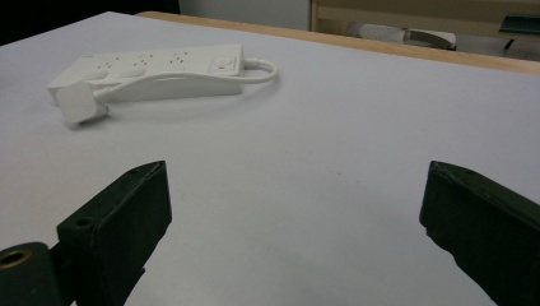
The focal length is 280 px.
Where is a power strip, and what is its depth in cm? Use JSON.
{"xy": [153, 73], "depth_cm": 28.8}
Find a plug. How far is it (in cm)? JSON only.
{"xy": [79, 102], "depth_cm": 26.8}
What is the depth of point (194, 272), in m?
0.159
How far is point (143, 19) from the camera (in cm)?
55.5
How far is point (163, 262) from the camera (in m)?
0.164
